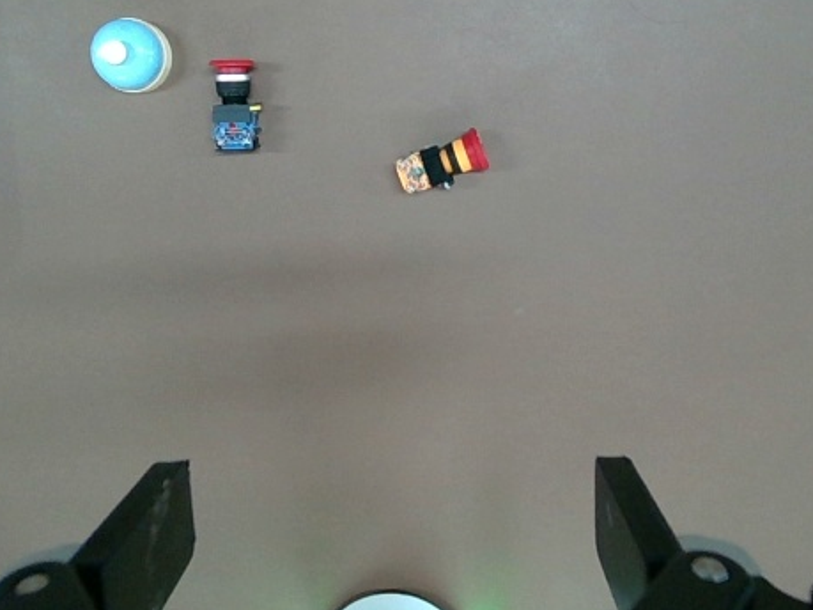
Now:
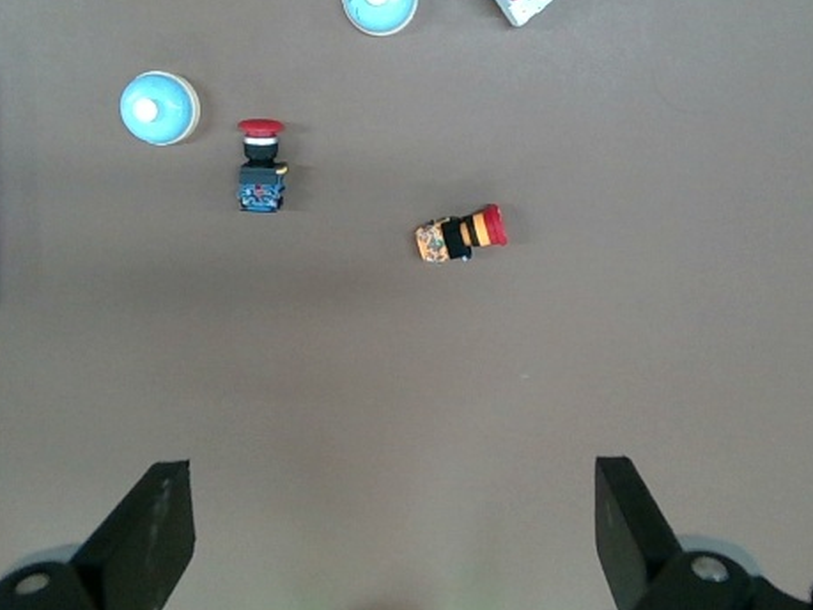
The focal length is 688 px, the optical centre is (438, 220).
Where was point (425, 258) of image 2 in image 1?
[407, 187]
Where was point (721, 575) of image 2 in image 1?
on the gripper
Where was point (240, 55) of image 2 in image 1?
out of view
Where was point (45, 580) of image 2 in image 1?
on the gripper
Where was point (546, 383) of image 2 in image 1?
[543, 318]
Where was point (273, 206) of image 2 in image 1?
[249, 144]
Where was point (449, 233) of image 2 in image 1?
[428, 159]
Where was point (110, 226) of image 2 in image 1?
[88, 181]
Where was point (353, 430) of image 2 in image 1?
[346, 380]
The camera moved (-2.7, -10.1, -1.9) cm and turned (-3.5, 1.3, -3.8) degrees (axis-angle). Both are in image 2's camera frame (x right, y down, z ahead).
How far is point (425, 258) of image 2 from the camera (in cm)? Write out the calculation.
In image 1: (407, 187)
Lens distortion: small
Corrected for the turn = (407, 187) rotated by (3.5, -1.3, 3.8) degrees = (395, 142)
Disparity in y = 142 - 258 = -116 px
Pixels from centre = 142 - 220 = -78 px
Depth = (focal length * move down - pixels from centre * move ahead) / disparity = (688 * (-10.1) - (-78) * (-1.9)) / (-116) = (-6948.8 - 148.2) / (-116) = -7097 / (-116) = 61.2 cm
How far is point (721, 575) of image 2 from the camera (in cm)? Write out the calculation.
In image 1: it moves with the camera, so can't triangulate
Depth by eye ≈ 10.2 cm
